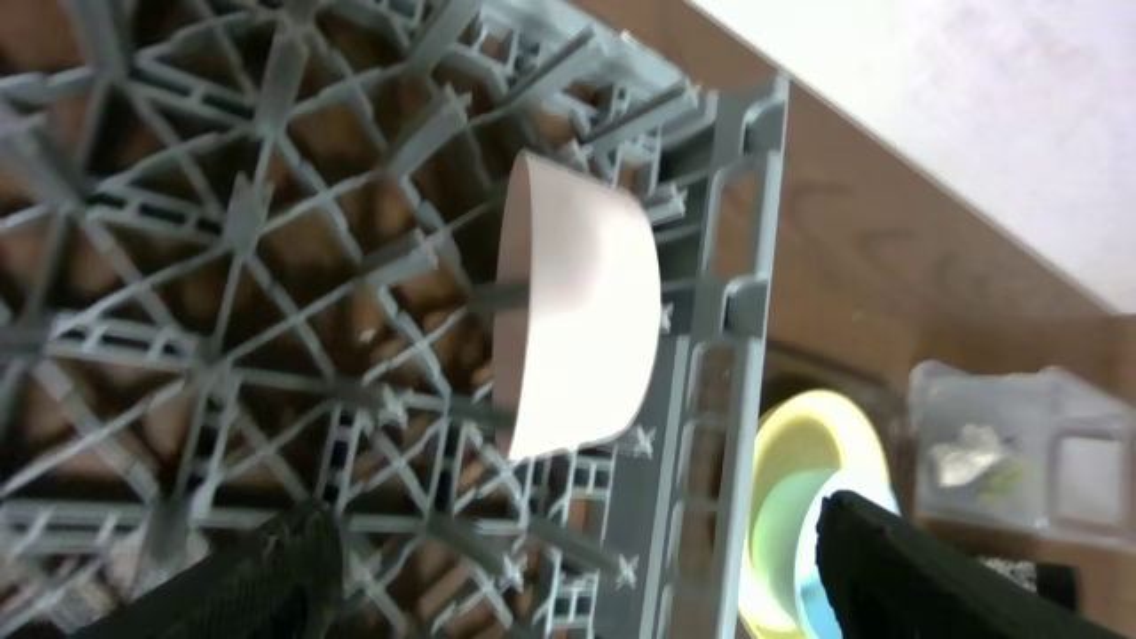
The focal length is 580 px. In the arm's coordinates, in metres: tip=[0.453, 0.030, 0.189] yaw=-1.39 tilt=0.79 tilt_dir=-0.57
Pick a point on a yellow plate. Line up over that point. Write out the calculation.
Yellow plate: at (813, 428)
Where the gripper would land: (329, 429)
Error right in the picture ≈ 0.347 m
Error up in the picture ≈ -0.017 m
Picture right, in the arm's axes = (cos(yaw), sin(yaw)) = (cos(-1.39), sin(-1.39)) = (0.180, -0.984)
Picture up, in the arm's axes = (-sin(yaw), cos(yaw)) = (0.984, 0.180)
Move = error right · picture right + error up · picture up = 0.347 · (0.180, -0.984) + (-0.017) · (0.984, 0.180) = (0.046, -0.345) m
Target = tip + move = (0.453, 0.030) + (0.046, -0.345) = (0.499, -0.315) m
Distance to move = √(0.046² + (-0.345)²) = 0.348 m
Already lined up (within 0.02 m)? 0.348 ≥ 0.02, so no
